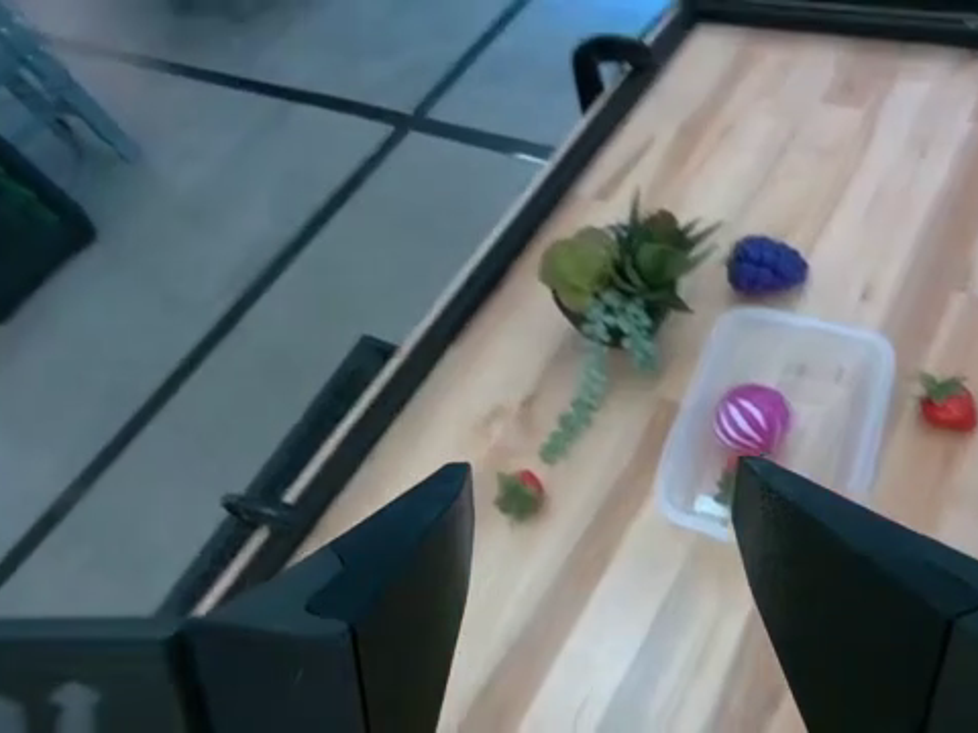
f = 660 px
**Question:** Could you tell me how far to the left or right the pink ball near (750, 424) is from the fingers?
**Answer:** 130 millimeters right, approximately.

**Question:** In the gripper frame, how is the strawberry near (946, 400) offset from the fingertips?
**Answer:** The gripper should go 261 millimeters right, 111 millimeters down and 310 millimeters forward.

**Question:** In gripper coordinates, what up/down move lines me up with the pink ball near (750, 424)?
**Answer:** For the arm to point straight at the pink ball near (750, 424), its up/down shift in the end effector's frame is 126 millimeters down.

